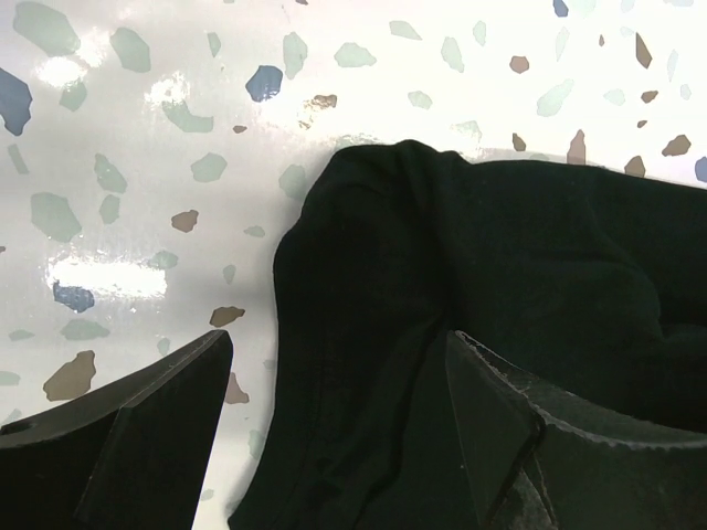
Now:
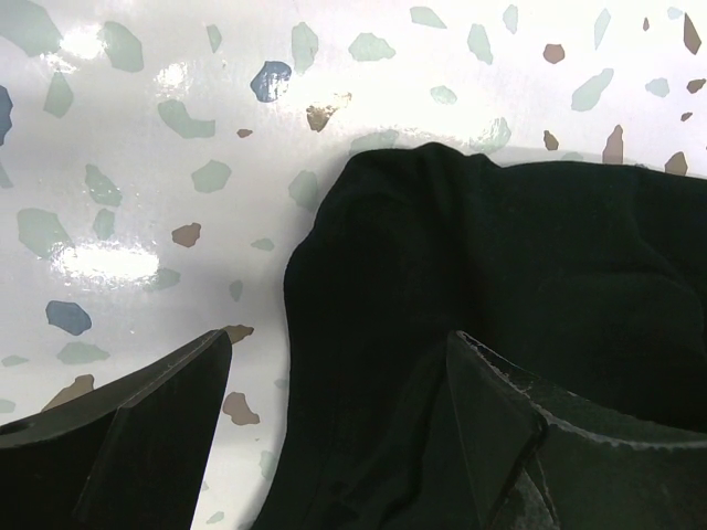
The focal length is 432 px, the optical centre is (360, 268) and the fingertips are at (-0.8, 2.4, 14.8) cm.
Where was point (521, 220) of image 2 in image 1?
[491, 212]
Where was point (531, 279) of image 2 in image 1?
[501, 267]
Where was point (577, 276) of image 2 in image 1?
[544, 266]
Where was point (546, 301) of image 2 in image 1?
[515, 289]
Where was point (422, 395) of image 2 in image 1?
[402, 377]
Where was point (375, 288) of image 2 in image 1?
[357, 274]
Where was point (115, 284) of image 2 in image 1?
[118, 265]
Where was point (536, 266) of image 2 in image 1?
[505, 255]
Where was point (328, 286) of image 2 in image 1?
[314, 270]
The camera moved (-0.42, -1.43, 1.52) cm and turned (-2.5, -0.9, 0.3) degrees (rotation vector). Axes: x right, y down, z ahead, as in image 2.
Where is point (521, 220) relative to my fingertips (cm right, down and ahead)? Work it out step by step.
Match in image 1: (491, 212)
Lens distortion: small
Corrected for the turn = (491, 212) rotated by (2.5, 0.9, -0.3) degrees = (499, 192)
Shift in y = 192 − 220 = -28 px
Pixels from centre = 192 − 268 = -76 px
Depth = (focal length × move down − pixels from centre × move ahead) ÷ shift = (432 × (-1.43) − (-76) × 1.52) ÷ (-28) = (-617.76 − (-115.52)) ÷ (-28) = -502.24 ÷ (-28) = 17.9 cm
Right of the camera = (x − centre x) × depth ÷ focal length = (521 − 360) × 17.9 ÷ 432 = 6.7 cm
Down from the camera = (y − centre y) × depth ÷ focal length = (220 − 268) × 17.9 ÷ 432 = -2.0 cm
Offset = (right, down, depth) − fingertips = (6.7, -2.0, 17.9) − (-0.8, 2.4, 14.8) = (7.5, -4.4, 3.1) cm
Would the fingertips close on that exact spot? no
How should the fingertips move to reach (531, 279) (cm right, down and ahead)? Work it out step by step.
Match in image 1: (501, 267)
Lens distortion: small
Corrected for the turn = (501, 267) rotated by (2.5, 0.9, -0.3) degrees = (509, 247)
Shift in y = 247 − 279 = -32 px
Pixels from centre = 247 − 268 = -21 px
Depth = (focal length × move down − pixels from centre × move ahead) ÷ shift = (432 × (-1.43) − (-21) × 1.52) ÷ (-32) = (-617.76 − (-31.92)) ÷ (-32) = -585.84 ÷ (-32) = 18.3 cm
Right of the camera = (x − centre x) × depth ÷ focal length = (531 − 360) × 18.3 ÷ 432 = 7.2 cm
Down from the camera = (y − centre y) × depth ÷ focal length = (279 − 268) × 18.3 ÷ 432 = 0.5 cm
Offset = (right, down, depth) − fingertips = (7.2, 0.5, 18.3) − (-0.8, 2.4, 14.8) = (8.0, -1.9, 3.5) cm
Would the fingertips close on that exact spot? no
